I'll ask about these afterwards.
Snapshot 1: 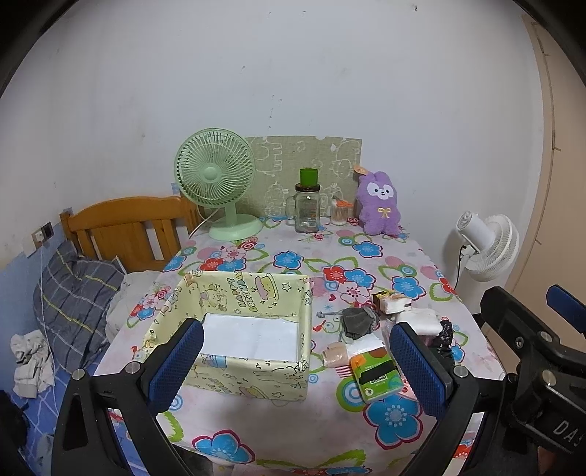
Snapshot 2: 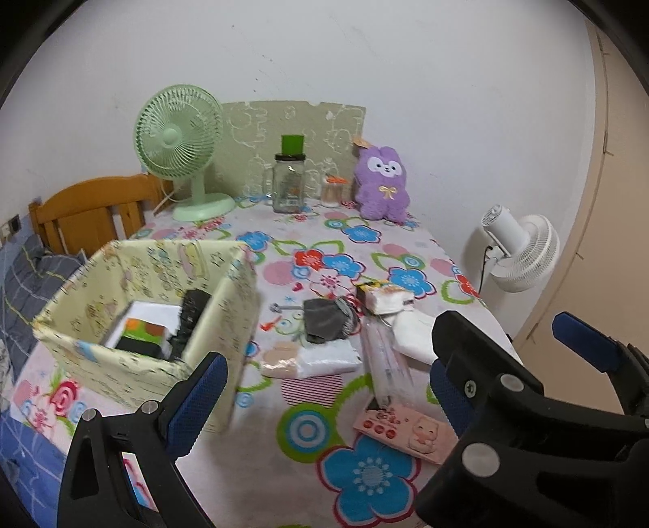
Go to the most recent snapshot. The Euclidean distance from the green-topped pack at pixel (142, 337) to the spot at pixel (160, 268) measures eight centimetres.
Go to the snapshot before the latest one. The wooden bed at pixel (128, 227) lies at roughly seventy-eight centimetres from the camera.
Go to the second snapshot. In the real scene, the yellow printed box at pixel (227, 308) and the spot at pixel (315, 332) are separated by ten centimetres, point to point.
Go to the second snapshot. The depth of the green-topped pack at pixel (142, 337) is twenty centimetres.
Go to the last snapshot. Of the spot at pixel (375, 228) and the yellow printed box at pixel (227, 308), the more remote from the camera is the spot at pixel (375, 228).
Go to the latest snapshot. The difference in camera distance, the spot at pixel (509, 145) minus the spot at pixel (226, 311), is forty-one centimetres.
